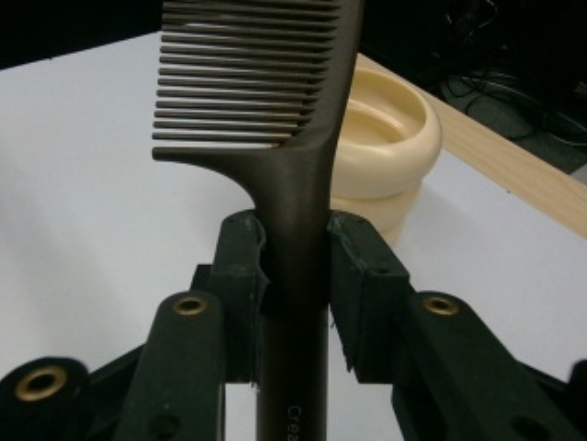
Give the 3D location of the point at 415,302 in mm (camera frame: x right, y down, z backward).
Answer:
(21, 14, -72)

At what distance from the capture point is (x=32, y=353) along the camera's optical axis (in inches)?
8.32

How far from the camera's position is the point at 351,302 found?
0.267 feet

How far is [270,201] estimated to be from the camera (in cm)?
9.6

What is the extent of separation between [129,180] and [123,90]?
13.2cm

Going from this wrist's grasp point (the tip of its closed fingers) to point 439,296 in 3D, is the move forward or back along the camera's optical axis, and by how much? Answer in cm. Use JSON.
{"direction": "back", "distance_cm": 3.9}

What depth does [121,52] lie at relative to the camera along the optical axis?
1.416ft

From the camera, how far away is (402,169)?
0.211 metres

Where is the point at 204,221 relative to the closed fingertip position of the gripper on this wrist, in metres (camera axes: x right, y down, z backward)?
(-0.064, -0.006, -0.174)

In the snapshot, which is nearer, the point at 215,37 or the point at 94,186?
the point at 215,37

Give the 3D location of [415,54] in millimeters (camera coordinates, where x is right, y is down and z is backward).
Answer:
(454, -624, -1535)

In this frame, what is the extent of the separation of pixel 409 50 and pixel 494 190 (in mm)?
1379

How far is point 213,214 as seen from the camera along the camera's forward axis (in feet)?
0.962

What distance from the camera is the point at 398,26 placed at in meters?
1.526

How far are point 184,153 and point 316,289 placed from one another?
45mm

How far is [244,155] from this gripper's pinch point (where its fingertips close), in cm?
3.0

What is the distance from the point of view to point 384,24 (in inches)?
61.52

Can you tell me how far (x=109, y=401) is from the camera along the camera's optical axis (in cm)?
6.2

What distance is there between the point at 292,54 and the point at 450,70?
1.773 m

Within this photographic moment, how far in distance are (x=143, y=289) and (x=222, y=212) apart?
0.268 feet

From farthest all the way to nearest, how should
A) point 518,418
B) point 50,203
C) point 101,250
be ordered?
1. point 50,203
2. point 101,250
3. point 518,418

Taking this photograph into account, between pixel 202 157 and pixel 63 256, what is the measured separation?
212 mm

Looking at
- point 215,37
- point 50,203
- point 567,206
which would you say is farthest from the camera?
point 567,206

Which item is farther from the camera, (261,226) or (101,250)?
(101,250)

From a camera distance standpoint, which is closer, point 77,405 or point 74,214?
point 77,405

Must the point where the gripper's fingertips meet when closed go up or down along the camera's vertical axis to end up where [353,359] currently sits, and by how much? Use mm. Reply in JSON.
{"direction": "down", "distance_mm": 21}

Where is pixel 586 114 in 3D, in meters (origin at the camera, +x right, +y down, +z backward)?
(1.112, -0.404, -1.614)
